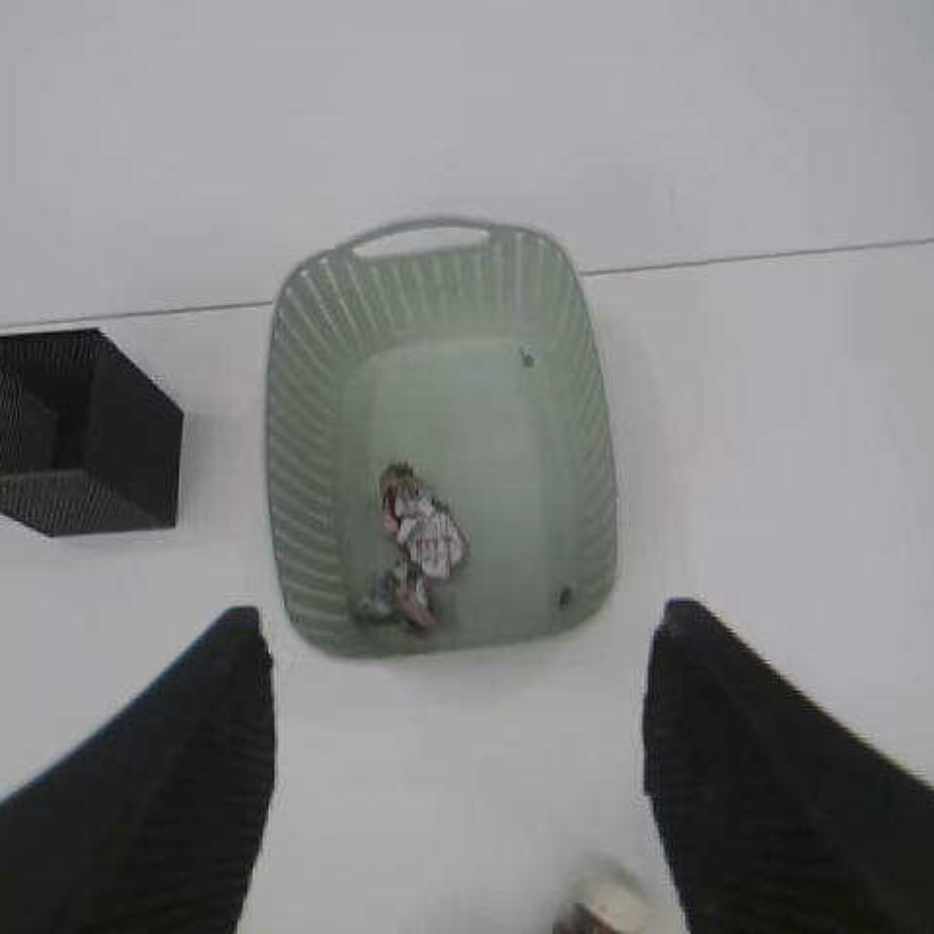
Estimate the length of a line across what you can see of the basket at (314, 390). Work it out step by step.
Physical size ≈ 24.9 cm
Opposite edges: (414, 222), (459, 648)
Apparent size = √((459 - 414)² + (648 - 222)²) = 428 px
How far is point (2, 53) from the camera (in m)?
0.651
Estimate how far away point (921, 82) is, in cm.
57.0
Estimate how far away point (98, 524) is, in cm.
50.6
